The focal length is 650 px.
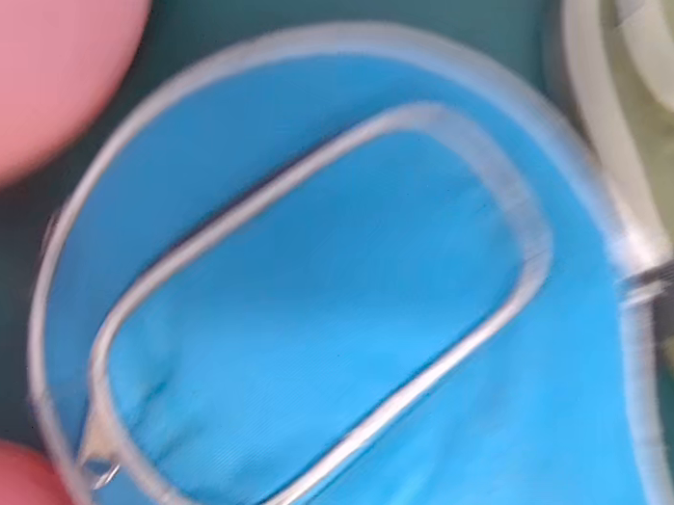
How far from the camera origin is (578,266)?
0.210 metres

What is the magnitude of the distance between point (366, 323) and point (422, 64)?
3.58 inches

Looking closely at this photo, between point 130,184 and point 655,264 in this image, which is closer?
point 655,264

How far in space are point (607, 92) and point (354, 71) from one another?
0.305 ft

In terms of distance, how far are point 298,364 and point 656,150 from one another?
0.484 feet

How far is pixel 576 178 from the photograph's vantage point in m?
0.216

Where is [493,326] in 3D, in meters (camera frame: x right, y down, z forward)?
(0.052, 0.023, 0.207)

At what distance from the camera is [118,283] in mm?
233

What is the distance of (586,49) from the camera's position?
23.4 centimetres

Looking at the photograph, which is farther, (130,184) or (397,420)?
(130,184)

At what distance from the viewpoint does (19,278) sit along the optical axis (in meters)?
0.258

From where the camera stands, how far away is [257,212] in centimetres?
22.7

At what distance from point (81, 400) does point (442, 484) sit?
0.115 m

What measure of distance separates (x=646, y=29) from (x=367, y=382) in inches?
6.18

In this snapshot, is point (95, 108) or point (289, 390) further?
point (95, 108)

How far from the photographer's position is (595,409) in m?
0.200

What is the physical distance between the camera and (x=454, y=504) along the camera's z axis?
0.671 ft

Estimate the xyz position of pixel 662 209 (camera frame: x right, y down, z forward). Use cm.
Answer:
(12.2, -1.5, 22.2)

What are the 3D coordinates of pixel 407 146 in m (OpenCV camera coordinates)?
(0.026, -0.033, 0.226)

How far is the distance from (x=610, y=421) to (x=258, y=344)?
0.117 meters

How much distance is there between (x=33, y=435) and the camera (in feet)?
0.814
